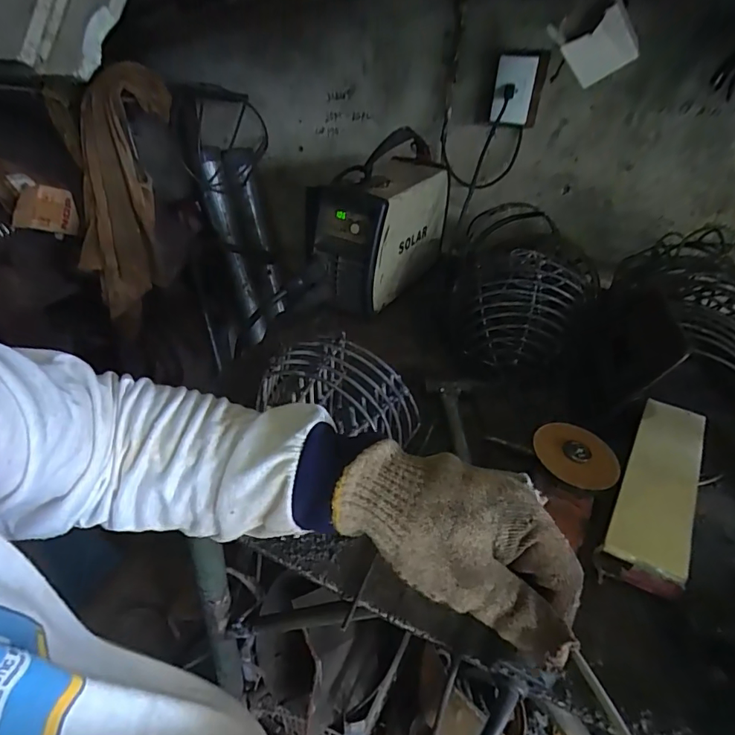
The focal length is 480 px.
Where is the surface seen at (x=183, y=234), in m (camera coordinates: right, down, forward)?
(-0.521, -0.376, 1.352)

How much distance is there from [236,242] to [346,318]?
62.8 cm

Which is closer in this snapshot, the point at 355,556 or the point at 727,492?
the point at 355,556

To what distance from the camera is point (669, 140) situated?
2.998 feet

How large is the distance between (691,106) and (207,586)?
1197 mm

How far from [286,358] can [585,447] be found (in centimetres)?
37.3

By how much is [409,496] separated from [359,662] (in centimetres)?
100.6

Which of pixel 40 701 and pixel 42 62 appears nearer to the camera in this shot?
pixel 40 701

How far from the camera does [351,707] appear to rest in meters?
1.018

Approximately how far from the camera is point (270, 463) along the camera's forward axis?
10.96 inches

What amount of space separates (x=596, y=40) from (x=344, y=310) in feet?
1.794

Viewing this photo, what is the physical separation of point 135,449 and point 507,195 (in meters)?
1.019

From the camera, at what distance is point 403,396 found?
2.046 ft

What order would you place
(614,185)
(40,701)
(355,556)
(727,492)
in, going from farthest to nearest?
(614,185) → (727,492) → (355,556) → (40,701)

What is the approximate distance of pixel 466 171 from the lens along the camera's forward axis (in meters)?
1.175

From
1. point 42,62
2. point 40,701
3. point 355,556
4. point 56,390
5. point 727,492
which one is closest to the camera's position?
point 40,701

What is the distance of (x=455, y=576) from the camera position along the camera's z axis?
0.238 m

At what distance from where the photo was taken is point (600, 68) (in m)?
0.670

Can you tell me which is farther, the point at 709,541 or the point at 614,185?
the point at 614,185

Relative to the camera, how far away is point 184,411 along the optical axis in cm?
31.2

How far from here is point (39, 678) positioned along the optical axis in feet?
0.624

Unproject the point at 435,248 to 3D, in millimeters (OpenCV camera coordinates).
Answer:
(149, -261, 1051)

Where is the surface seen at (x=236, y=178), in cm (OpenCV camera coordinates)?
(-33.9, -48.9, 123.5)
